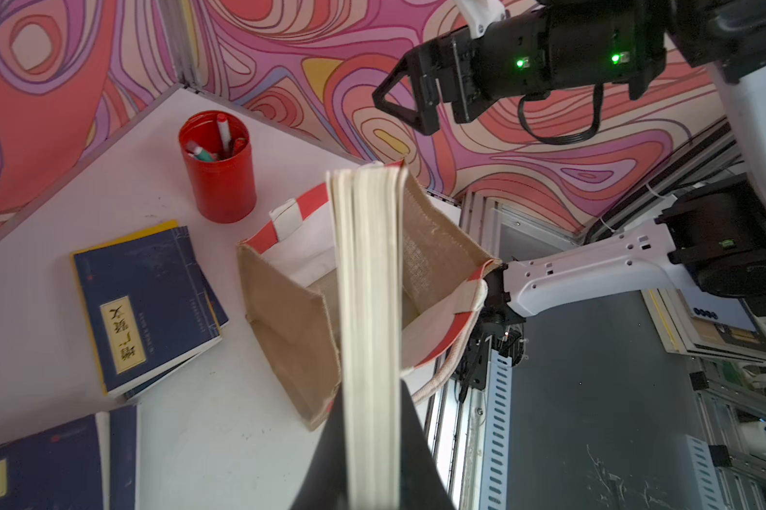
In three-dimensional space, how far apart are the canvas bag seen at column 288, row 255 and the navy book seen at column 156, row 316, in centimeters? Approximately 21.0 cm
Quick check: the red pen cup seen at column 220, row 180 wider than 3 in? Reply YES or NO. YES
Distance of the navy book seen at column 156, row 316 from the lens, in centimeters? Approximately 44.2 cm
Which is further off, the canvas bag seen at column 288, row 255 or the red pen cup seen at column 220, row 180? The red pen cup
